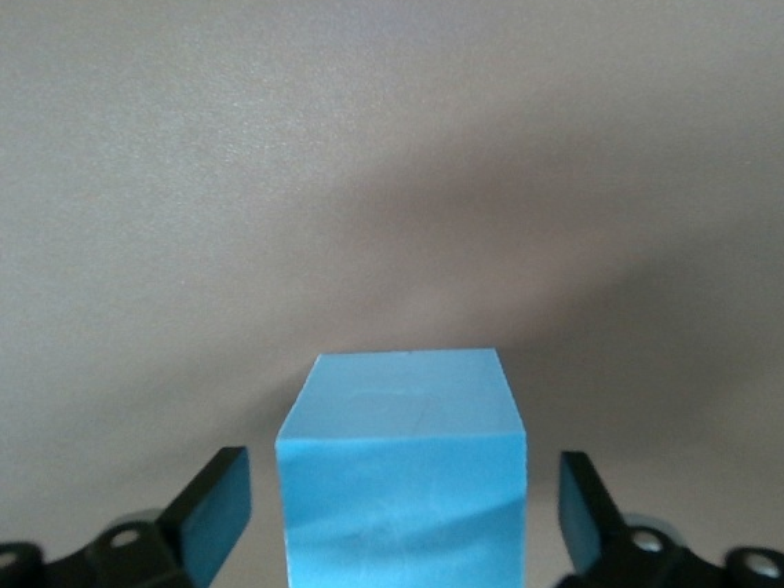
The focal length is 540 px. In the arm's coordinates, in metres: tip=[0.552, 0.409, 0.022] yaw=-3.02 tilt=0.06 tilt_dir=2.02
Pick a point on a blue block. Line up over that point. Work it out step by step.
Blue block: at (403, 445)
Going straight down, the gripper lands at: (409, 461)
Offset right in the image ~ 0.001 m
Offset up in the image ~ 0.024 m
Image right, in the arm's axes = (cos(yaw), sin(yaw)) = (cos(-3.02), sin(-3.02)) = (-0.993, -0.121)
Image up, in the arm's axes = (-sin(yaw), cos(yaw)) = (0.121, -0.993)
Move = offset right * image right + offset up * image up = 0.001 * (-0.993, -0.121) + 0.024 * (0.121, -0.993) = (0.002, -0.024) m
Goal = tip + move = (0.552, 0.409) + (0.002, -0.024) = (0.554, 0.385) m
Length of the move = sqrt(0.002**2 + (-0.024)**2) = 0.024 m
Lined up before the move (within 0.02 m)? 0.024 >= 0.02, so no
